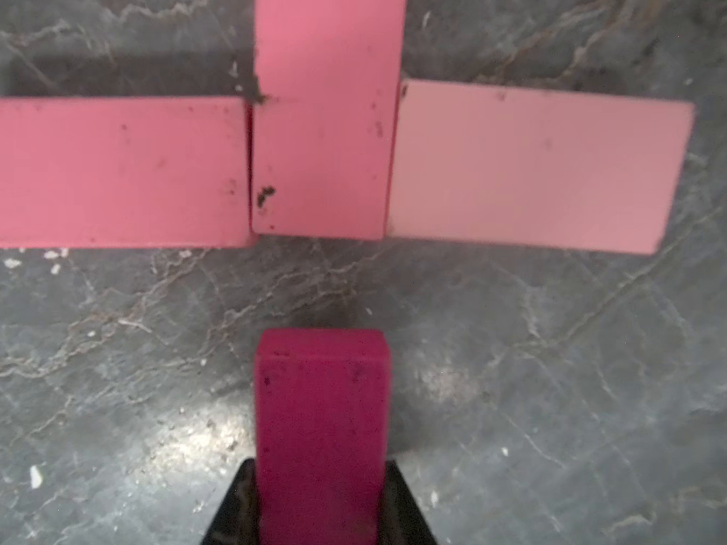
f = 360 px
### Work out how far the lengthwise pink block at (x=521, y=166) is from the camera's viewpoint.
The distance between the lens and the lengthwise pink block at (x=521, y=166) is 0.075 meters.

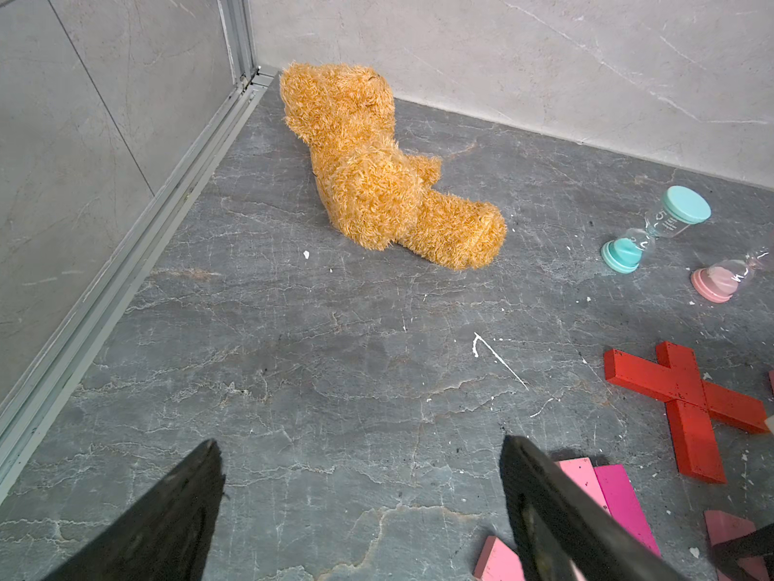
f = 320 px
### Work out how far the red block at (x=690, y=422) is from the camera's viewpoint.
The distance between the lens and the red block at (x=690, y=422) is 0.299 meters.

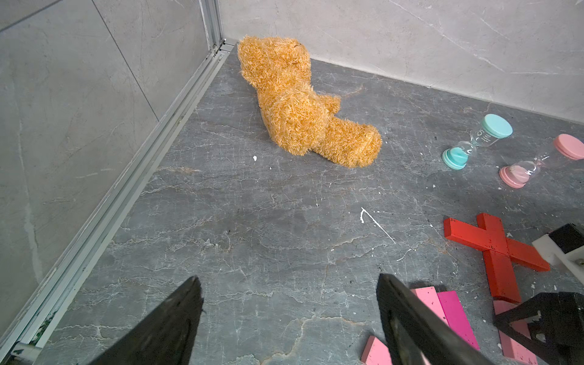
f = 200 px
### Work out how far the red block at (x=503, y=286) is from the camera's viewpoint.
The distance between the lens and the red block at (x=503, y=286) is 0.282 meters.

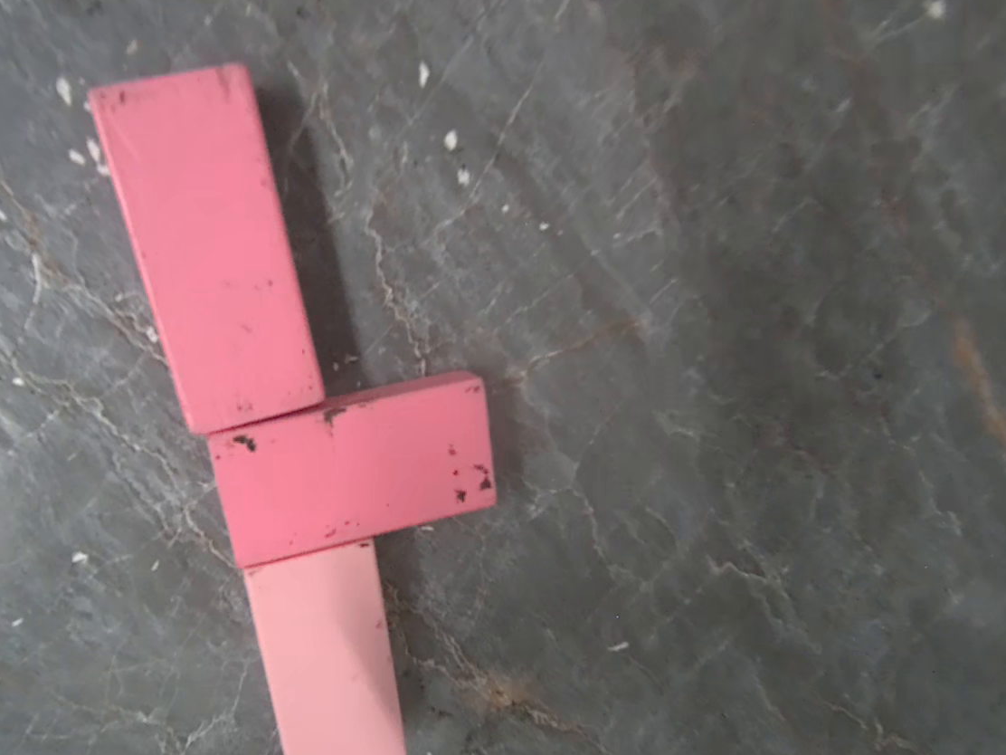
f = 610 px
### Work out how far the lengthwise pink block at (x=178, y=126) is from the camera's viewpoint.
The distance between the lens and the lengthwise pink block at (x=178, y=126) is 0.108 meters.

